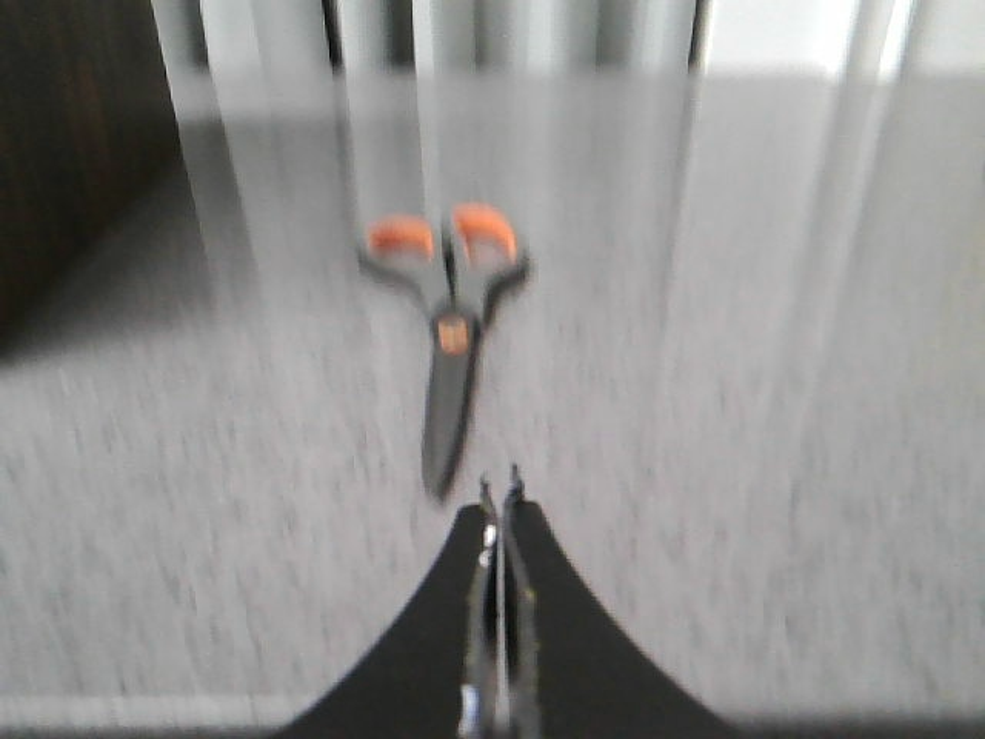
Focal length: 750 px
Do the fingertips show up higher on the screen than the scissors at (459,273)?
No
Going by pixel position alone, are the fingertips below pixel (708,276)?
Yes
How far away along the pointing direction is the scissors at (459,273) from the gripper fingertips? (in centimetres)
Approximately 22.0 cm
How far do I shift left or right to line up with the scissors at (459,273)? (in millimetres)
15 mm left
